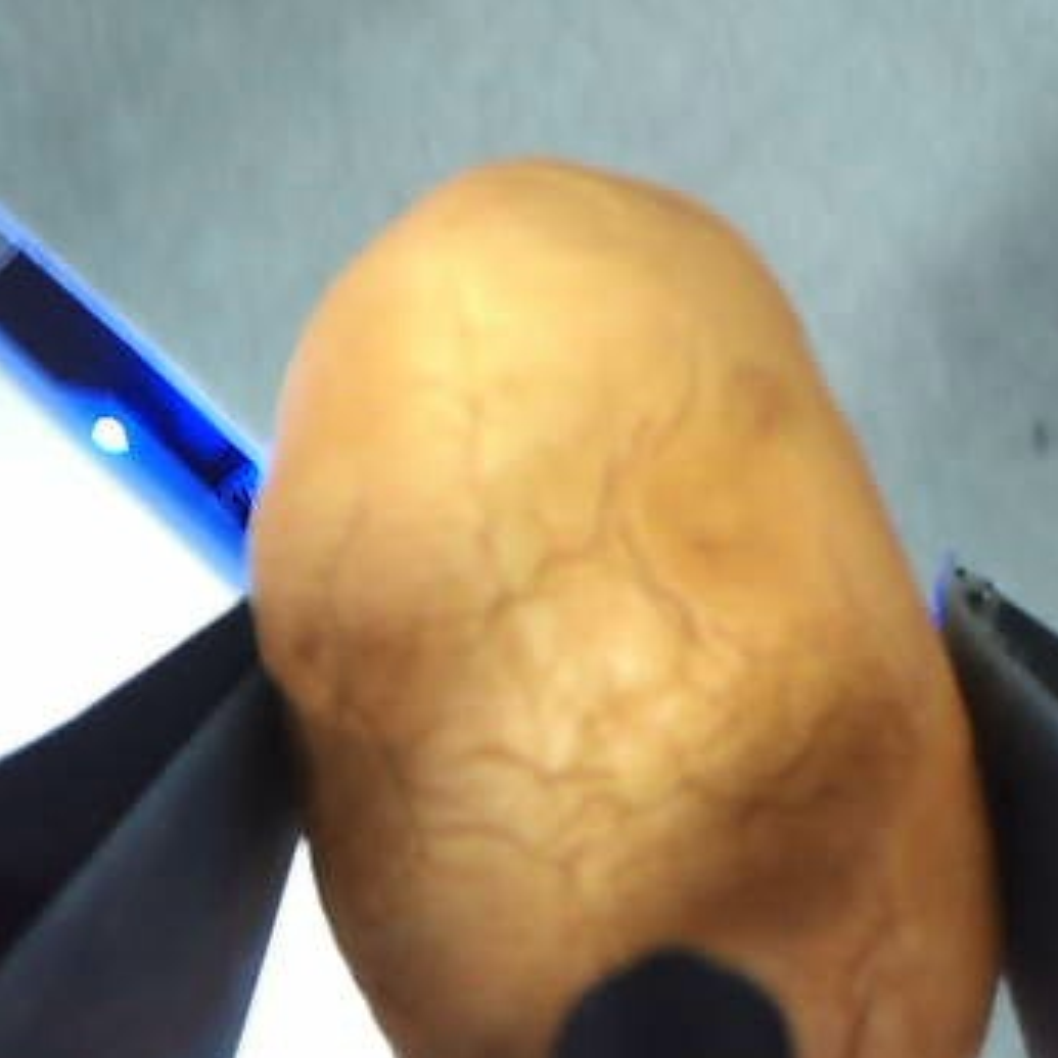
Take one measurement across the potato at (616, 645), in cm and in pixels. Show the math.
True size ≈ 4.7 cm
Edges: (300, 723), (910, 574)
Size in the image = √((910 - 300)² + (723 - 574)²) = 628 px
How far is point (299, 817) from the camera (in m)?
0.111
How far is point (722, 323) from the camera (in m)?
0.106
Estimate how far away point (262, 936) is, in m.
0.113
